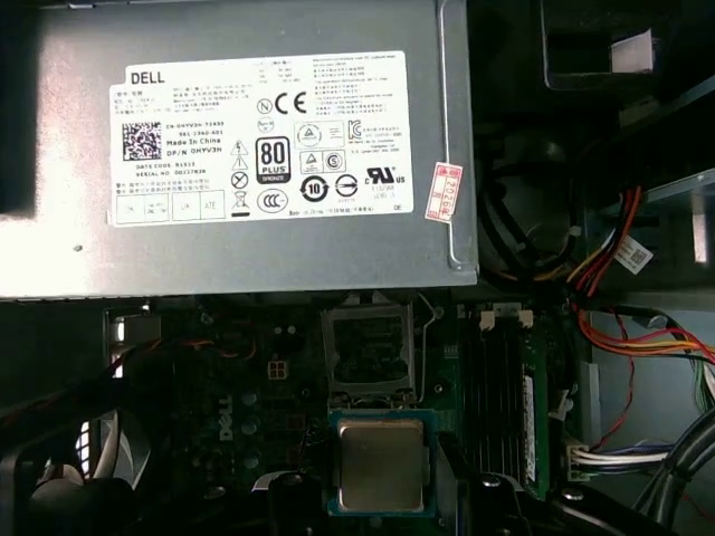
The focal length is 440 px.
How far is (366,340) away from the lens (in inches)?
9.93

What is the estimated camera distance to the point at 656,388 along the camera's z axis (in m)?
0.250

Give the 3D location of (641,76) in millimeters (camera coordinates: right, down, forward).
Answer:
(75, -52, 116)

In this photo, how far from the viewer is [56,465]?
144 millimetres

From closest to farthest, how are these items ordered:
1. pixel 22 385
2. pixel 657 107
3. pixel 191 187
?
1. pixel 191 187
2. pixel 22 385
3. pixel 657 107

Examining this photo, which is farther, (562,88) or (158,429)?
(158,429)

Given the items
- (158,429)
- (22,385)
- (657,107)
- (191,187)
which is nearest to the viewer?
(191,187)

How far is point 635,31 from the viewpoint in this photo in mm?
116

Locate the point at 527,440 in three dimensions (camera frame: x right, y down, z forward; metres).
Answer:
(0.089, 0.088, 0.230)

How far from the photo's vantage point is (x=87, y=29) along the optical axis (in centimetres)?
11.4

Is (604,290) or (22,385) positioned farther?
(604,290)

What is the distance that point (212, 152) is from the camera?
11.3 cm

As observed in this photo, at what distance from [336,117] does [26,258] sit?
8.8 cm

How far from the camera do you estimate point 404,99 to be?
113mm

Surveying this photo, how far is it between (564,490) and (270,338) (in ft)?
0.584

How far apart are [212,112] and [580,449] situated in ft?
0.760

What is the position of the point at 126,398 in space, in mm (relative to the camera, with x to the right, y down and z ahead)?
(-90, 49, 171)

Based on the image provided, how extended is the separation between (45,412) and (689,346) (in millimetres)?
254

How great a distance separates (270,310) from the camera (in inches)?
9.97

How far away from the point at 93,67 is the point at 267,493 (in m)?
0.116

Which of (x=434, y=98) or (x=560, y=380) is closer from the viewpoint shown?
(x=434, y=98)

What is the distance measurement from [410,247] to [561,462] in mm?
182

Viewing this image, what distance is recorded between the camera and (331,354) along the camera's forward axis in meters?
0.251
